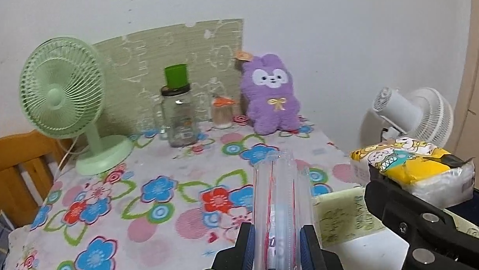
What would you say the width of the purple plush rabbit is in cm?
11.7 centimetres
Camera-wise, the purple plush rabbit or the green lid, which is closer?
the green lid
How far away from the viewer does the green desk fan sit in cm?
32.2 centimetres
